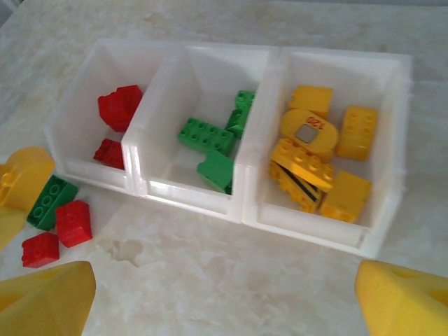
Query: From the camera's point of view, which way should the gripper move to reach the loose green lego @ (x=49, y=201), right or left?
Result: Left
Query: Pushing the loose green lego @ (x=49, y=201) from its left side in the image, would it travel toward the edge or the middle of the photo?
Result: The middle
